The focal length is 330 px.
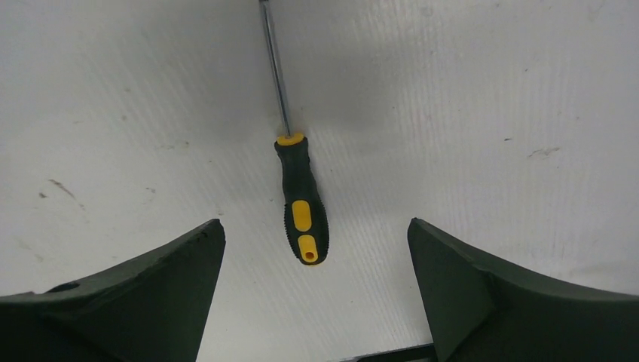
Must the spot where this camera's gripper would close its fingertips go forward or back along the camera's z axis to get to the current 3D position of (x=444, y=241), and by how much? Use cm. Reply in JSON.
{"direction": "back", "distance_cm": 4.0}

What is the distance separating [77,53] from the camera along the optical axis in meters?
0.159

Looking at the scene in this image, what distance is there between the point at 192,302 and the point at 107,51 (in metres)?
0.131

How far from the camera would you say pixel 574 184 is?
200 mm

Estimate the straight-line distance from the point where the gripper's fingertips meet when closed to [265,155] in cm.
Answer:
6.0

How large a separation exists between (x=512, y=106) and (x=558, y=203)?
81 mm

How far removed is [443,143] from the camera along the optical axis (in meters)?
0.185

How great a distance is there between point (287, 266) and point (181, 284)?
0.140 m

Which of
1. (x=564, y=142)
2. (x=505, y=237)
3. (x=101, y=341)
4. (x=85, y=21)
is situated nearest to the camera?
(x=101, y=341)

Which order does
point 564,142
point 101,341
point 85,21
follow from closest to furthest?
1. point 101,341
2. point 85,21
3. point 564,142

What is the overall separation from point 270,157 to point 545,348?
6.08 inches

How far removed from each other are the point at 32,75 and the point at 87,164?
5.2 cm

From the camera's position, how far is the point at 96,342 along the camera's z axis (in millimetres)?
64

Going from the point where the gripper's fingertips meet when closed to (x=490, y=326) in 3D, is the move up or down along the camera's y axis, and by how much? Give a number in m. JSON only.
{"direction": "down", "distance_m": 0.017}

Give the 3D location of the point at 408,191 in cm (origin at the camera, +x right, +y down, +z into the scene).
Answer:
(5.5, 0.5, 20.2)

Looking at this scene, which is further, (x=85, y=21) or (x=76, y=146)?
(x=76, y=146)

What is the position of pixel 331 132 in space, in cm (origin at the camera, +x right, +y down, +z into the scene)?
(0.7, -2.9, 18.1)

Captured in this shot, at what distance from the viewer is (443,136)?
0.183 meters

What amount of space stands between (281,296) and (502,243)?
16.7 cm

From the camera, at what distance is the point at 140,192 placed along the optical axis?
202 mm

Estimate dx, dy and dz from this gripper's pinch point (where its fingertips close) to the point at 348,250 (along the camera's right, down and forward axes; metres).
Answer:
(0.021, 0.029, 0.079)

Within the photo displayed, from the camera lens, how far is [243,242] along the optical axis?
22.4cm

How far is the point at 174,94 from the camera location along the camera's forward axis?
17.0 centimetres

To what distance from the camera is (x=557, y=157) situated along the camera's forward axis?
0.622ft

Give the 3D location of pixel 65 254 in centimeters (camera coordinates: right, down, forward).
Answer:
(-18.3, 5.0, 23.1)

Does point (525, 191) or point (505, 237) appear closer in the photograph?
point (525, 191)

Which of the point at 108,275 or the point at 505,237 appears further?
the point at 505,237
